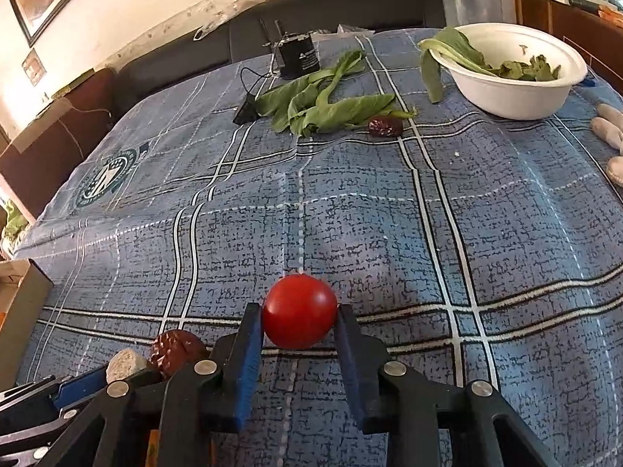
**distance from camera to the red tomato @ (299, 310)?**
11.1 cm

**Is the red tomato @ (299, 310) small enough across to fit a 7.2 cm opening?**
yes

